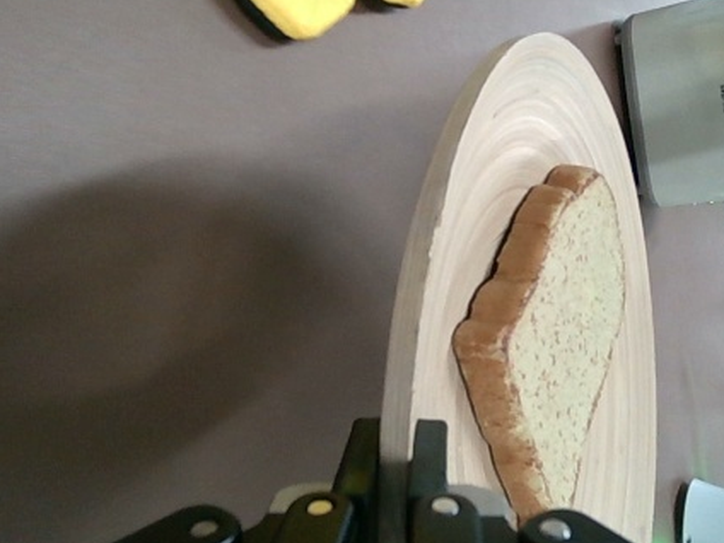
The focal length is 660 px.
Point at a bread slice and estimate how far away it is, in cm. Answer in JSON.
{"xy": [533, 342], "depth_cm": 24.4}
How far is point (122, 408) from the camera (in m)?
0.255
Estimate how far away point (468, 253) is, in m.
0.232
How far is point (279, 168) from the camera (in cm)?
33.4
